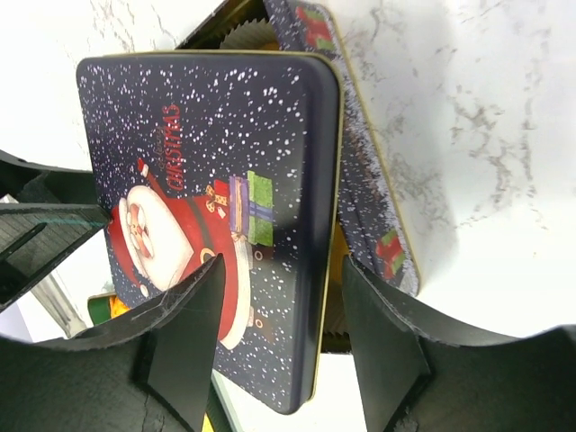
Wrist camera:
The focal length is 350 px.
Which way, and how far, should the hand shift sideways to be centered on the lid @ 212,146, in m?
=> left by 0.030
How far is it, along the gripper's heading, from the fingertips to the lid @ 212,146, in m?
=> 0.041
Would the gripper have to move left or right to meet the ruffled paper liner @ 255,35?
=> left
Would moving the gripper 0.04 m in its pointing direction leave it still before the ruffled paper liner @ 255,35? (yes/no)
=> yes
